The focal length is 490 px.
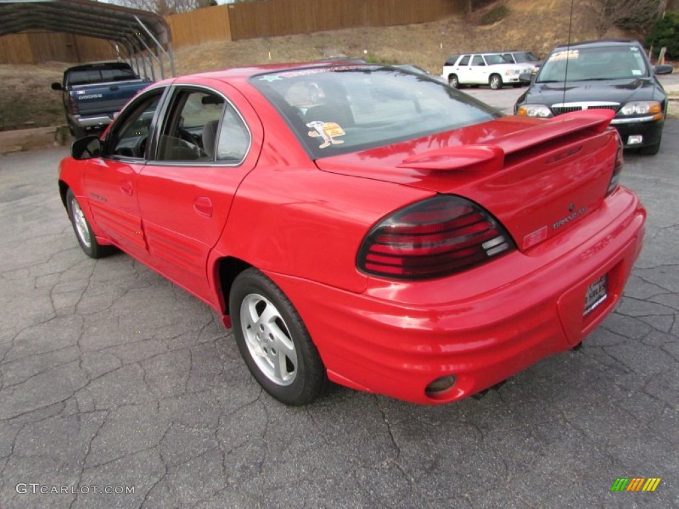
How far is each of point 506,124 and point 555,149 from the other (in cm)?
61

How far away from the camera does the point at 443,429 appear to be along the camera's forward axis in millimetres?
2248

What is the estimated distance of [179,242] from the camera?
9.12ft

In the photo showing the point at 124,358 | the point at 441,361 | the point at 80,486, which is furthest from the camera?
the point at 124,358

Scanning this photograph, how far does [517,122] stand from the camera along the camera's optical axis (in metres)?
2.59

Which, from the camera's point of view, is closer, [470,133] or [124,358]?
[470,133]

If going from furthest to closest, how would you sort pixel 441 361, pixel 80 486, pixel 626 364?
1. pixel 626 364
2. pixel 80 486
3. pixel 441 361

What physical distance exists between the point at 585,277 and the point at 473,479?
92cm

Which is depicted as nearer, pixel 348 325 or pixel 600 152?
pixel 348 325

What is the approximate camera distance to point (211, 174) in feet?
8.10

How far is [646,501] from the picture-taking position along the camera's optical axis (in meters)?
1.81

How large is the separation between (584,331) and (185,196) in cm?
202

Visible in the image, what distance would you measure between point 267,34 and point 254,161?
37.4m

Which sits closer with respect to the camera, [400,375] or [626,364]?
[400,375]

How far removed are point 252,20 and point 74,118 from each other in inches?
1064

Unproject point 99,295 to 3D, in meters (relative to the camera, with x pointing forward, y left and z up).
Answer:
(3.88, 1.88, -0.33)

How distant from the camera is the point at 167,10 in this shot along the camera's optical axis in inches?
1783

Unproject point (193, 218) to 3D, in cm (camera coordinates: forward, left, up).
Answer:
(258, 76, 19)

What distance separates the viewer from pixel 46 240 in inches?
210

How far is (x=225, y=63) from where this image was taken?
98.7 ft

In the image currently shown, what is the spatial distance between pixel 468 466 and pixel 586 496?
0.44 m

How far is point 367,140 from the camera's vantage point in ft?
7.58

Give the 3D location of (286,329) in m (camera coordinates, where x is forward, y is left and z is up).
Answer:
(2.32, 0.25, -0.35)
